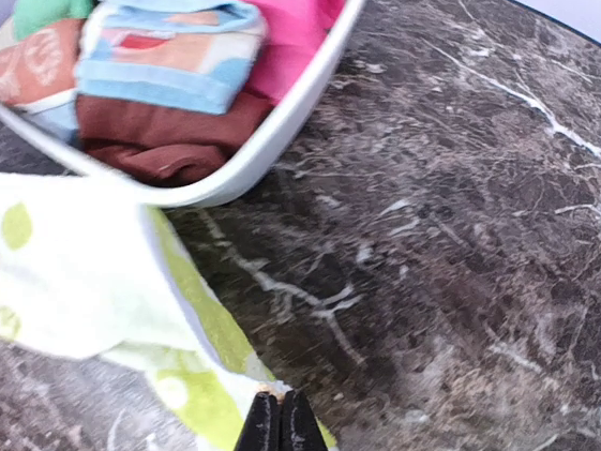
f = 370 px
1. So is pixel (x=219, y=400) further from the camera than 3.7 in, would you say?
Yep
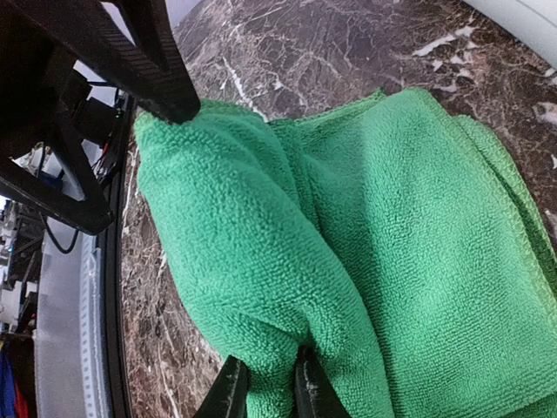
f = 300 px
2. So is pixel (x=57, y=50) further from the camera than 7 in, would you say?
Nope
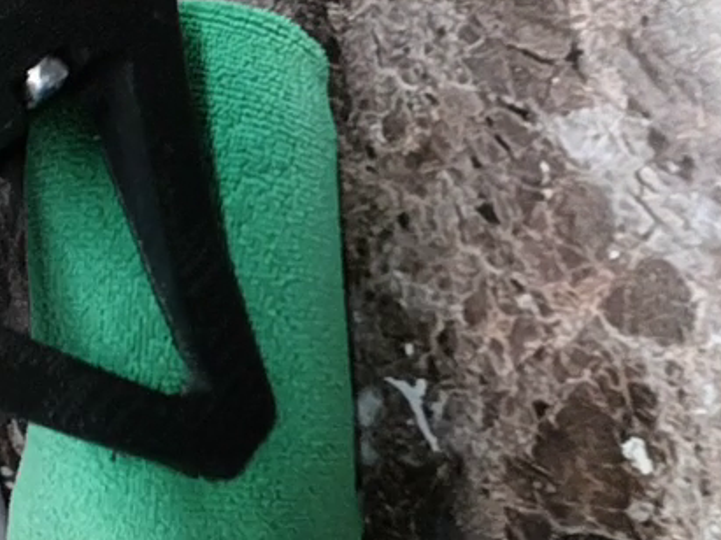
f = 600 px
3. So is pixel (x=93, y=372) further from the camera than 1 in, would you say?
Yep
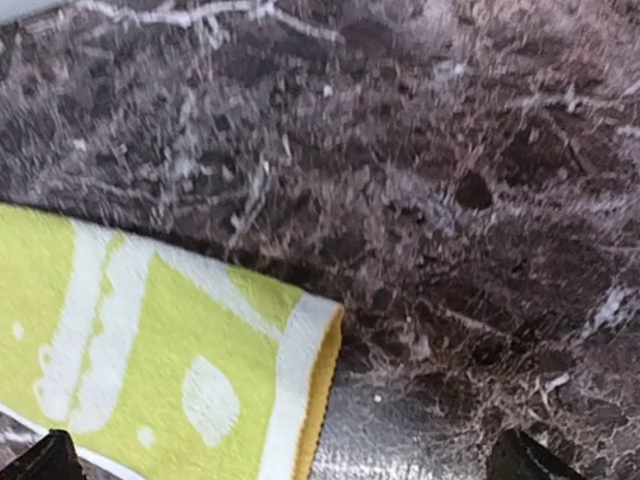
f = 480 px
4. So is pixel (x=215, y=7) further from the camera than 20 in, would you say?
Nope
